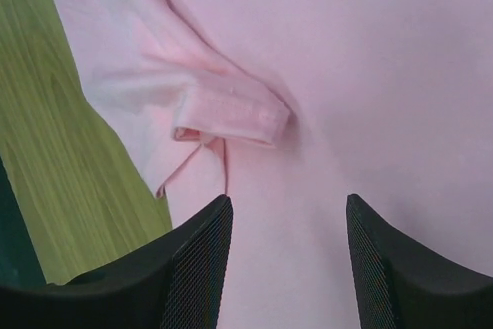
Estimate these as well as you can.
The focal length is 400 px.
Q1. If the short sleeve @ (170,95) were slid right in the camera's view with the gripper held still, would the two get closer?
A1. Yes.

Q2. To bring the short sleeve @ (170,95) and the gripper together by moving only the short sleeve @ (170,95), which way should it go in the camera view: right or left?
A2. Right.

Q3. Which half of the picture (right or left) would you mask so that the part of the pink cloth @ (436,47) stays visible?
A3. Left.

